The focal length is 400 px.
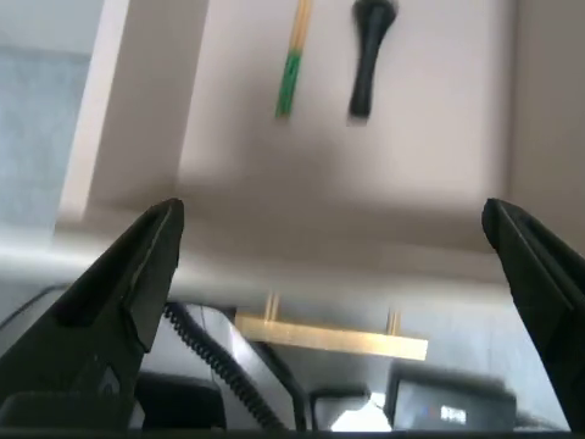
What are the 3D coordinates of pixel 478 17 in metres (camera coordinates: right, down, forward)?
(0.188, -0.204, 0.392)

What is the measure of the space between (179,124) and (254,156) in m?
0.076

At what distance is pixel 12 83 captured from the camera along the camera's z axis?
0.831 metres

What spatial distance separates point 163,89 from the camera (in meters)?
0.339

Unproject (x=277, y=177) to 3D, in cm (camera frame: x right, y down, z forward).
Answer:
(-1.5, -4.1, 39.1)

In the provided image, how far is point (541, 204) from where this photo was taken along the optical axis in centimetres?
29.4

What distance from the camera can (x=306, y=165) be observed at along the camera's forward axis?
0.389 meters

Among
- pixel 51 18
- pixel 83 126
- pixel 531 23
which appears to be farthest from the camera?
pixel 51 18

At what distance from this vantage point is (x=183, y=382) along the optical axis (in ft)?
1.656

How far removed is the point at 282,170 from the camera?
39.1cm

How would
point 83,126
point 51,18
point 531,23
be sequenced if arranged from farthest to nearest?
point 51,18 → point 531,23 → point 83,126

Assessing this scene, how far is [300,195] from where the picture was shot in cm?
38.9

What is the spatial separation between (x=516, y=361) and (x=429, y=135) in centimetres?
51.3

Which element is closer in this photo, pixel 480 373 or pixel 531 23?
pixel 531 23

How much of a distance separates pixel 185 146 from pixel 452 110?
0.872ft

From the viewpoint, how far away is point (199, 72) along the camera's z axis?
40.4 cm

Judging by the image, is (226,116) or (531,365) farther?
(531,365)

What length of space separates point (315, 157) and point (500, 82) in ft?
0.653

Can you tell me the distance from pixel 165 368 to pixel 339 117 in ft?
1.231

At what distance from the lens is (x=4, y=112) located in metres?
0.825

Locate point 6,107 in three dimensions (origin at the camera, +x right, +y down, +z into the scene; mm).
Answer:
(-583, -228, 826)

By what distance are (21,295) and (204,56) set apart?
64.8 cm

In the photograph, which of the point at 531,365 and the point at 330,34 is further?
the point at 531,365
